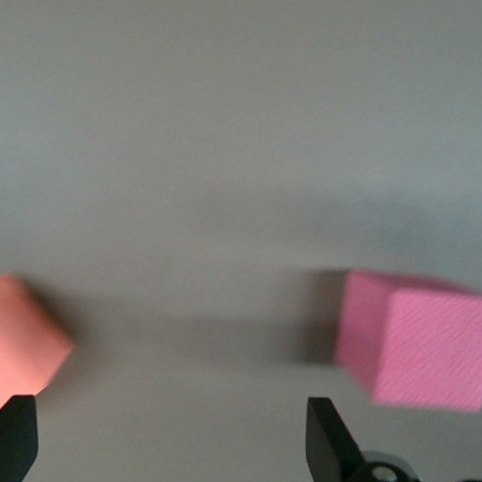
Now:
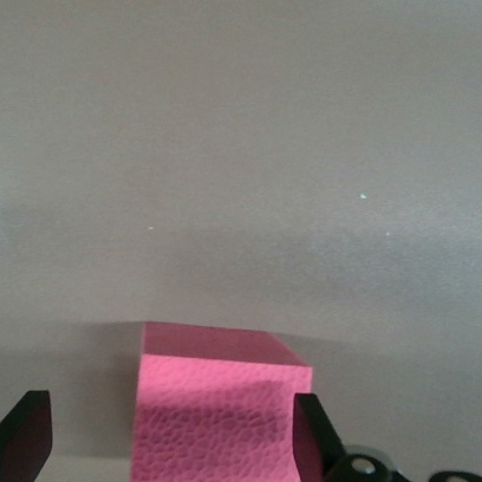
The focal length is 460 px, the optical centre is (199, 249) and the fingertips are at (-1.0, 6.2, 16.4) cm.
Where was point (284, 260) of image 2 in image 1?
[452, 224]
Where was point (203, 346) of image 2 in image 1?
[417, 285]
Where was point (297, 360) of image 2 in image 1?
out of view
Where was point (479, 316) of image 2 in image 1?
out of view
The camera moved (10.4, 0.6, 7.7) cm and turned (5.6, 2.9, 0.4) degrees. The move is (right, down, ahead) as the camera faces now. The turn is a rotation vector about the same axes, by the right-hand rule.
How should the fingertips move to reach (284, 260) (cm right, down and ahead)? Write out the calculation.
Match in image 1: (452, 224)
Lens distortion: small
With the camera's turn undone = (452, 224) rotated by (-5.6, -2.9, -0.4) degrees = (422, 267)
Disparity in x = 422 - 284 = 138 px
Pixels from centre = 422 - 199 = 223 px
Depth = (focal length * move right - pixels from centre * move ahead) / disparity = (460 * 10.4 - 223 * 7.7) / 138 = (4784 - 1717.1) / 138 = 3066.9 / 138 = 22.2 cm
Right of the camera = (x - centre x) * depth / focal length = (284 - 199) * 22.2 / 460 = 4.1 cm
Down from the camera = (y - centre y) * depth / focal length = (260 - 249) * 22.2 / 460 = 0.5 cm
From the fingertips = (right, down, depth) - fingertips = (4.1, 0.5, 22.2) - (-1.0, 6.2, 16.4) = (5.1, -5.7, 5.8) cm
If I closed now, would that point be between the fingertips? no
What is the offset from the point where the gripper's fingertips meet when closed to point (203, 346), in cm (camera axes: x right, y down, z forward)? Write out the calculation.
Match in image 1: (417, 285)
Lens distortion: small
With the camera's turn undone = (417, 285) rotated by (-5.6, -2.9, -0.4) degrees = (392, 328)
Disparity in x = 392 - 203 = 189 px
Pixels from centre = 392 - 199 = 193 px
Depth = (focal length * move right - pixels from centre * move ahead) / disparity = (460 * 10.4 - 193 * 7.7) / 189 = (4784 - 1486.1) / 189 = 3297.9 / 189 = 17.4 cm
Right of the camera = (x - centre x) * depth / focal length = (203 - 199) * 17.4 / 460 = 0.2 cm
Down from the camera = (y - centre y) * depth / focal length = (346 - 249) * 17.4 / 460 = 3.7 cm
From the fingertips = (right, down, depth) - fingertips = (0.2, 3.7, 17.4) - (-1.0, 6.2, 16.4) = (1.2, -2.5, 1.0) cm
If I closed now, would that point be between the fingertips? no
